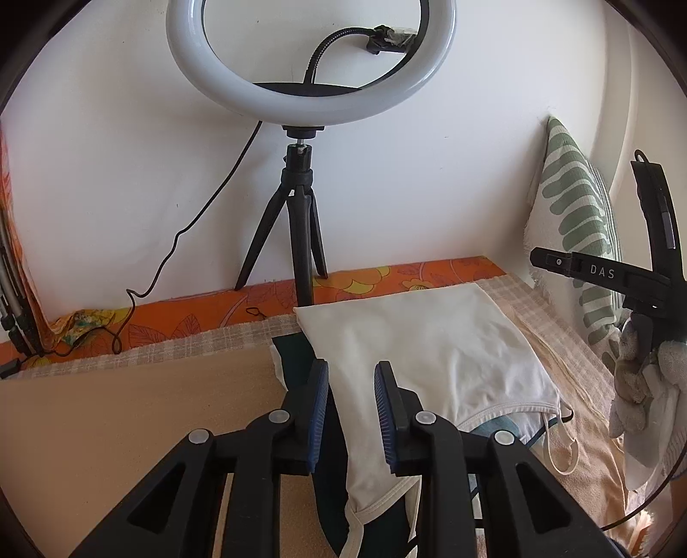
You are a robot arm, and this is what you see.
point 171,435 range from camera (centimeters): 16.8
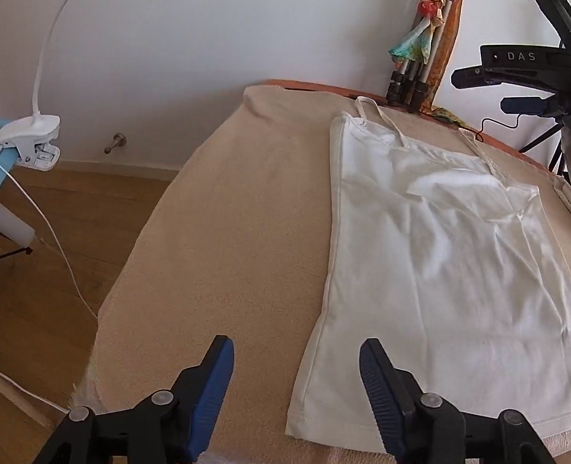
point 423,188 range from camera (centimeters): 31.5
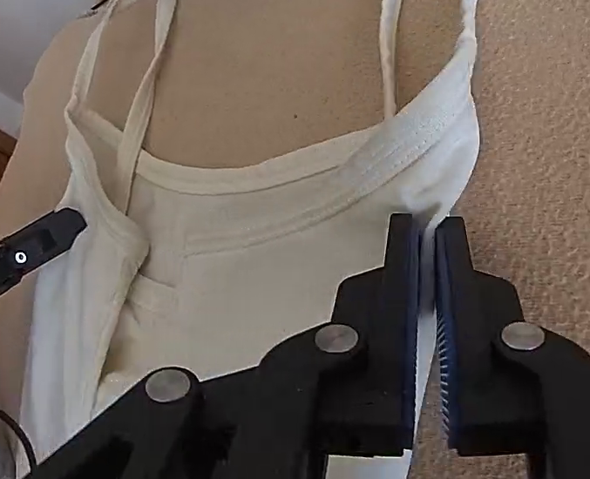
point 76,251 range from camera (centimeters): 24.9
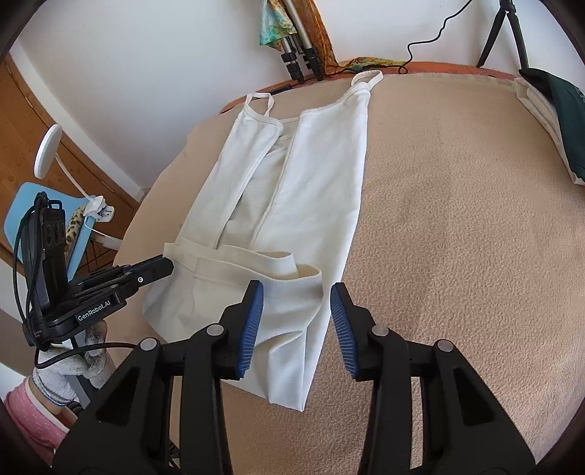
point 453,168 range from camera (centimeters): 15.9
